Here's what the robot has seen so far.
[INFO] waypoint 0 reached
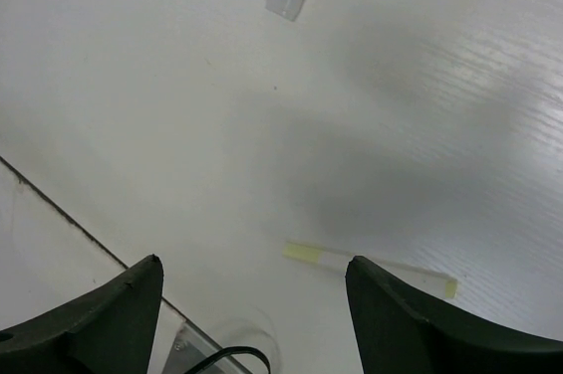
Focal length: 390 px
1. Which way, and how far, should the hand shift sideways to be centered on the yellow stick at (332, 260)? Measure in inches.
right 2.2
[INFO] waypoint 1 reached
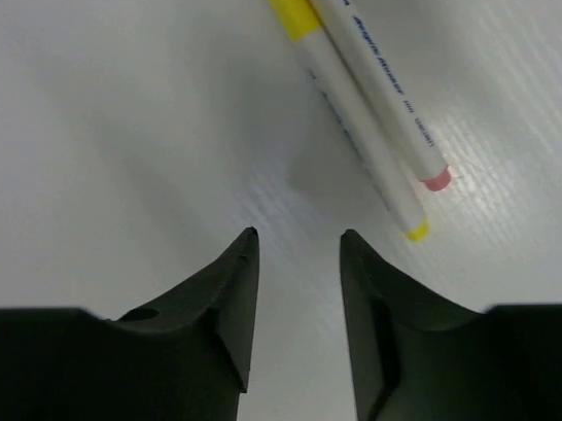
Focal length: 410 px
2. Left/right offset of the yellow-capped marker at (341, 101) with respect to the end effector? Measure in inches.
right 0.7
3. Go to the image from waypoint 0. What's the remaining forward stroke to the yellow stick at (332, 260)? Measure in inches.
3.1
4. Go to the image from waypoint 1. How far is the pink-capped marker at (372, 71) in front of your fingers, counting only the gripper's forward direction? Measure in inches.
1.9
